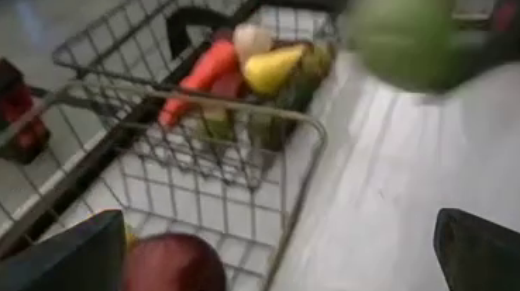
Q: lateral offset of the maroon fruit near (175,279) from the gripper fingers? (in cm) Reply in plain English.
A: 5.2 cm to the left, more or less.
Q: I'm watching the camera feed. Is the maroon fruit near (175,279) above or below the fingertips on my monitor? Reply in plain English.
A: The maroon fruit near (175,279) appears below the fingertips in the photo.
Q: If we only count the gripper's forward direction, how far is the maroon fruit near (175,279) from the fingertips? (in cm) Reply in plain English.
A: 15.4 cm more.
